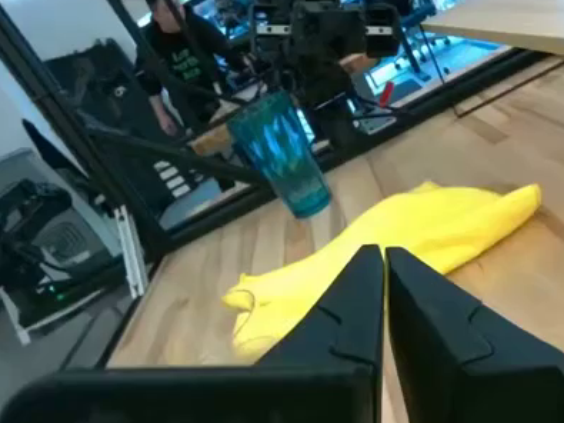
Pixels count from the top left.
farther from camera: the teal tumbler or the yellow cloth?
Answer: teal tumbler
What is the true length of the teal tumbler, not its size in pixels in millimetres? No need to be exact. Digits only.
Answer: 164
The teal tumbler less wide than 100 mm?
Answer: Yes.
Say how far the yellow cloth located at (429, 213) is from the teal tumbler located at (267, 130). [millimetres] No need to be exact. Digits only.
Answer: 229
